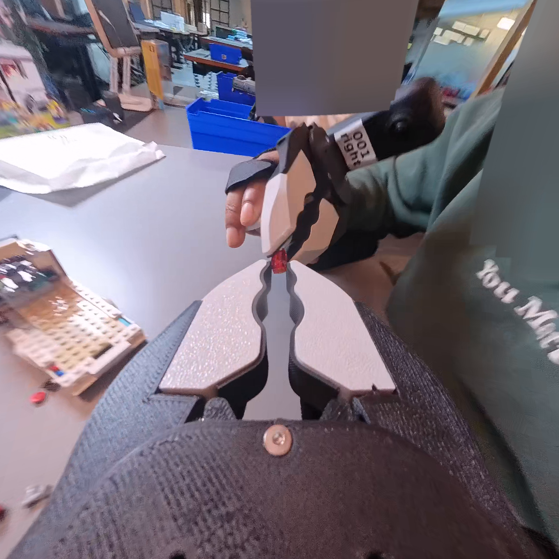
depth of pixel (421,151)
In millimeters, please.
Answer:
Maybe 322 mm.
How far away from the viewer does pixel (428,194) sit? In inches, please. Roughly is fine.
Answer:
Roughly 13 in.
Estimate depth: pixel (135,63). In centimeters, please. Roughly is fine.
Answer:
Somewhere near 429 cm.
